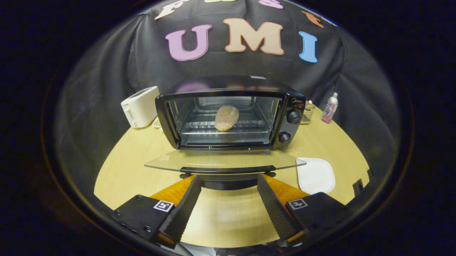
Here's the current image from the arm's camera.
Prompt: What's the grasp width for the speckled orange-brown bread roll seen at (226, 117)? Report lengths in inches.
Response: Approximately 2.1 in.

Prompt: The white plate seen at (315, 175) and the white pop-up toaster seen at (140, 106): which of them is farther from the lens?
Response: The white pop-up toaster.

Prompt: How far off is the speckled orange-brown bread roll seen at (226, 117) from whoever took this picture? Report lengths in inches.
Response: Approximately 10.6 in.

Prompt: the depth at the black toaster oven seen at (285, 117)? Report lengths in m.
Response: Approximately 0.240 m.

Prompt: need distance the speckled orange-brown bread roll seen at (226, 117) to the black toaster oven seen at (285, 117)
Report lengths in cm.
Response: Approximately 13.5 cm.

